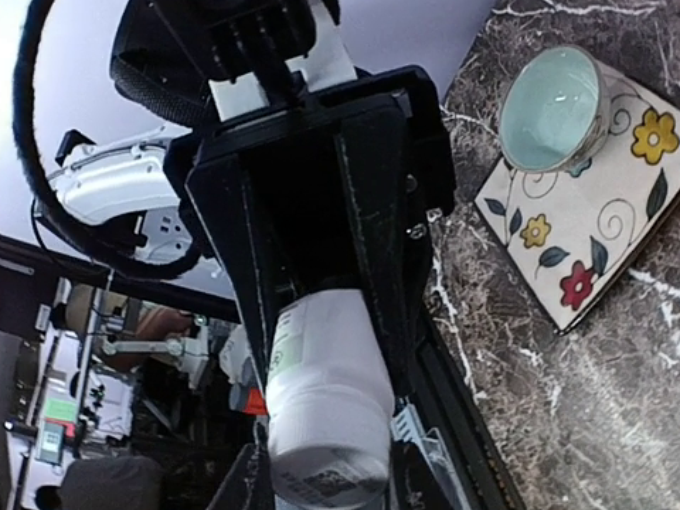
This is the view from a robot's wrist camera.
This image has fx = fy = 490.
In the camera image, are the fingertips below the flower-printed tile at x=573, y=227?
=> Yes.
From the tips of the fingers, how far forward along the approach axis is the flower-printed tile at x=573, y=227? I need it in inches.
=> 11.5in.
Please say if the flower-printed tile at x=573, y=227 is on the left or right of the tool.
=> Right.
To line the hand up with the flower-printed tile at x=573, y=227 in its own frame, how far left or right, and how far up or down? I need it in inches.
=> Right 8.5in, then down 3.6in.
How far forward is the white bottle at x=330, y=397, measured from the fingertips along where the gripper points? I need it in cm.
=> 0.6cm.
